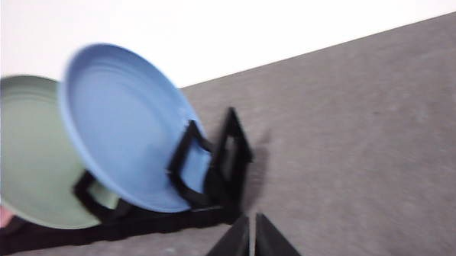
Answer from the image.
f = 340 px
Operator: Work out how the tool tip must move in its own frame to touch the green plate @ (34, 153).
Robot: 250 mm to the left, 83 mm down, 266 mm forward
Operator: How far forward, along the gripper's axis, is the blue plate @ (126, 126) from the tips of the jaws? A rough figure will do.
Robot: 258 mm
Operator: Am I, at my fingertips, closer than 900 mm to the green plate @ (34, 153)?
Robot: yes
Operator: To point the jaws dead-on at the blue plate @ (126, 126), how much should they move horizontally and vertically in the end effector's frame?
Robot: 137 mm to the left, 48 mm down
